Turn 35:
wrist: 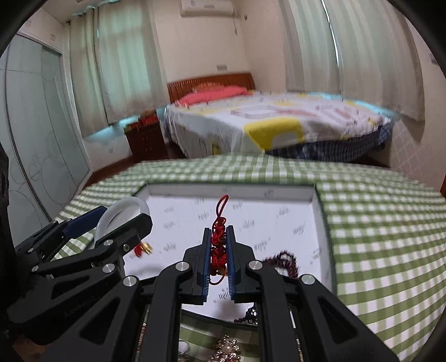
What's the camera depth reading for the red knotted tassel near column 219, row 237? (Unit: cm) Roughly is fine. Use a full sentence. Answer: The distance from the camera to the red knotted tassel near column 219, row 237 is 11 centimetres.
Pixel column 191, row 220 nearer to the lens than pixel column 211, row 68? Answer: yes
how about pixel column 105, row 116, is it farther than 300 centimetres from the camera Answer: no
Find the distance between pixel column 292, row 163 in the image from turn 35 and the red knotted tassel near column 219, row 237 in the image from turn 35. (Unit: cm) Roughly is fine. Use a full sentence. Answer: A string stretched from pixel column 292, row 163 in the image from turn 35 to the red knotted tassel near column 219, row 237 in the image from turn 35 would measure 38 centimetres.
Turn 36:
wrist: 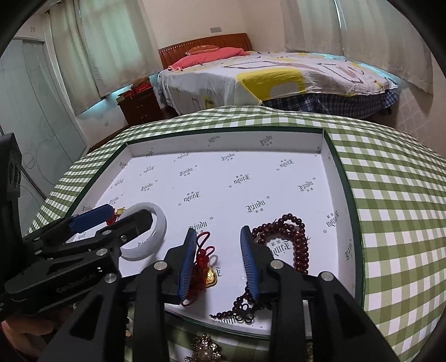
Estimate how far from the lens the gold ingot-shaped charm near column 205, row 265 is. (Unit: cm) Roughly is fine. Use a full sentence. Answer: The gold ingot-shaped charm near column 205, row 265 is at a depth of 12 centimetres.
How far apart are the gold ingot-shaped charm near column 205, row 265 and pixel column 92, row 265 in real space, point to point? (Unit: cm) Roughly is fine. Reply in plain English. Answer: Straight-line distance, the gold ingot-shaped charm near column 205, row 265 to pixel column 92, row 265: 8 centimetres.
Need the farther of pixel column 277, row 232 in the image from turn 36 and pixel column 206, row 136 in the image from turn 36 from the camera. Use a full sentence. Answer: For pixel column 277, row 232 in the image from turn 36 versus pixel column 206, row 136 in the image from turn 36, the deeper object is pixel column 206, row 136 in the image from turn 36.
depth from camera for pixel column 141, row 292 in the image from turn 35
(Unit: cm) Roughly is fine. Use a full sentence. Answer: Relative to the camera, pixel column 141, row 292 in the image from turn 35 sits at a depth of 6 centimetres.
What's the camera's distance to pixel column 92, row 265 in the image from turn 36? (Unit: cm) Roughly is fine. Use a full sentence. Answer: From where the picture was taken, pixel column 92, row 265 in the image from turn 36 is about 7 centimetres away.
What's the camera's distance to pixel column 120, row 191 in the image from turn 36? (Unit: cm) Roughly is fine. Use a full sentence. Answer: Pixel column 120, row 191 in the image from turn 36 sits 23 centimetres from the camera.
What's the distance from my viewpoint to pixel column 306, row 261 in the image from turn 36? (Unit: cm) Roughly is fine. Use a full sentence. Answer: The estimated depth of pixel column 306, row 261 in the image from turn 36 from the camera is 11 centimetres.
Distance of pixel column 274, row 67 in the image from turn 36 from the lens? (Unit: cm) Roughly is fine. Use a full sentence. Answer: Pixel column 274, row 67 in the image from turn 36 lies at roughly 41 centimetres from the camera.
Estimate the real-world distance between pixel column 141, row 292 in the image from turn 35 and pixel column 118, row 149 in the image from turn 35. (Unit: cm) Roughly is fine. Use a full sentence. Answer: The straight-line distance between pixel column 141, row 292 in the image from turn 35 and pixel column 118, row 149 in the image from turn 35 is 260 centimetres.
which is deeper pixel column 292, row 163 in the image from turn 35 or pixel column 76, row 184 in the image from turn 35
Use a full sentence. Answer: Between pixel column 292, row 163 in the image from turn 35 and pixel column 76, row 184 in the image from turn 35, the greater distance from the camera belongs to pixel column 76, row 184 in the image from turn 35.
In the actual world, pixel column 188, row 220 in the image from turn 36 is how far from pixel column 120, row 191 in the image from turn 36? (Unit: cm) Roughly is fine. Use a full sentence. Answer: distance from pixel column 188, row 220 in the image from turn 36 to pixel column 120, row 191 in the image from turn 36 is roughly 14 centimetres
